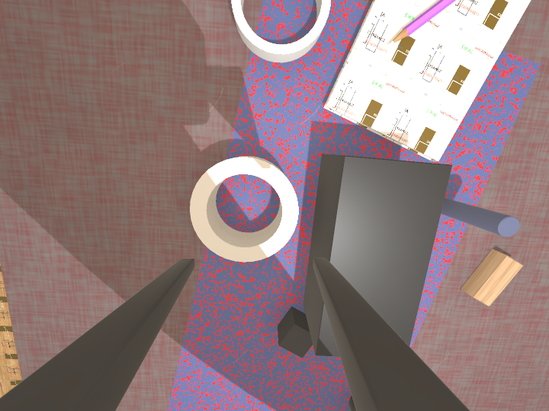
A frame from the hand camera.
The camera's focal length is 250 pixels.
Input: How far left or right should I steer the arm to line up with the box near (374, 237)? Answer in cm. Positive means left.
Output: -10
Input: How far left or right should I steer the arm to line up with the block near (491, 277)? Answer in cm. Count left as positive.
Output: -28
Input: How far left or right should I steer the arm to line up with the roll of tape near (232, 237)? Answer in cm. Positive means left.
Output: 3
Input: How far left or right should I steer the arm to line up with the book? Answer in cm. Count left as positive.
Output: -17
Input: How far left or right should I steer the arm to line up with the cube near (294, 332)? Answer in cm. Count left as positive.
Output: -4
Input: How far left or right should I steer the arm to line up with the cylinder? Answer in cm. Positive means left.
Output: -21
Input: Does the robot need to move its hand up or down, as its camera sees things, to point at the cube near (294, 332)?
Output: down
